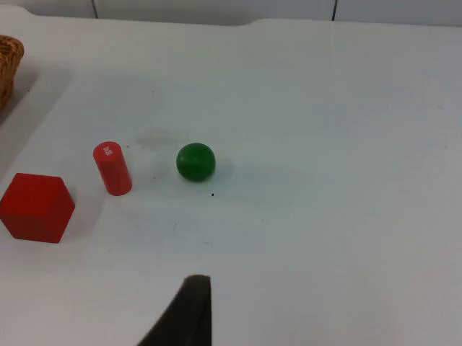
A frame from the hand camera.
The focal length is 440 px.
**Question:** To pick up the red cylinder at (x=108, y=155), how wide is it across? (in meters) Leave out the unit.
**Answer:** 0.027

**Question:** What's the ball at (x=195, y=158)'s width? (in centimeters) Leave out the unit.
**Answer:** 4.4

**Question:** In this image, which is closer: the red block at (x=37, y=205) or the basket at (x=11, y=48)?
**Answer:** red block

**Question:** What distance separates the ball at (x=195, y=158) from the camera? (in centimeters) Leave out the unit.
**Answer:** 48.6

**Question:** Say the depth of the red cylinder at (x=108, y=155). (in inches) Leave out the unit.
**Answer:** 17.9

